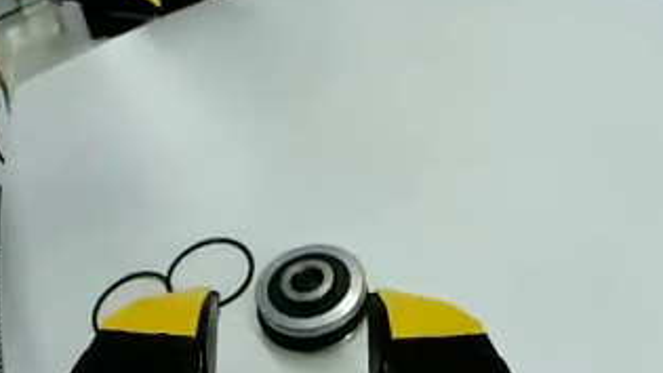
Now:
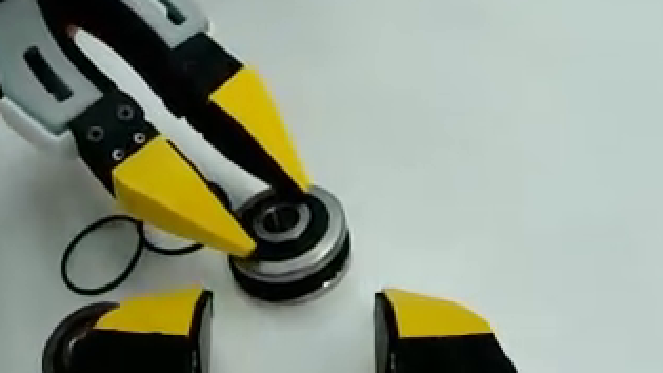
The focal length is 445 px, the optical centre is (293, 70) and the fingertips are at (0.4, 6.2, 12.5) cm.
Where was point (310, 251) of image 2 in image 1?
[332, 310]
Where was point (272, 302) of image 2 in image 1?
[295, 353]
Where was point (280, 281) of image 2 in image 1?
[304, 335]
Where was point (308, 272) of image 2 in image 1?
[329, 329]
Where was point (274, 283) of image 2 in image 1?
[298, 337]
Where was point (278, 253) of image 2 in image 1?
[303, 311]
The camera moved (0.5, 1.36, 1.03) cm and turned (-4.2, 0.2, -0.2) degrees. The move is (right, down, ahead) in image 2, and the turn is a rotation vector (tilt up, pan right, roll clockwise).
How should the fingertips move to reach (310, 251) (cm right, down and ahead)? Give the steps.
Same point in image 1: (332, 310)
Lens distortion: too large to triangulate
Estimated depth ≈ 13.3 cm
Right of the camera ≈ 0.5 cm
Down from the camera ≈ 5.7 cm
From the fingertips = (right, down, depth) − fingertips = (0.5, 5.7, 13.3) − (0.4, 6.2, 12.5) = (0.1, -0.5, 0.8) cm
Would the fingertips close on that exact spot? maybe
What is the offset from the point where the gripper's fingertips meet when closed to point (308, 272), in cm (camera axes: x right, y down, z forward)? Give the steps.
Same point in image 1: (329, 329)
Lens distortion: too large to triangulate
Estimated depth ≈ 13.1 cm
Right of the camera ≈ 0.4 cm
Down from the camera ≈ 6.4 cm
From the fingertips = (right, down, depth) − fingertips = (0.4, 6.4, 13.1) − (0.4, 6.2, 12.5) = (0.0, 0.2, 0.6) cm
Would the fingertips close on that exact spot? maybe
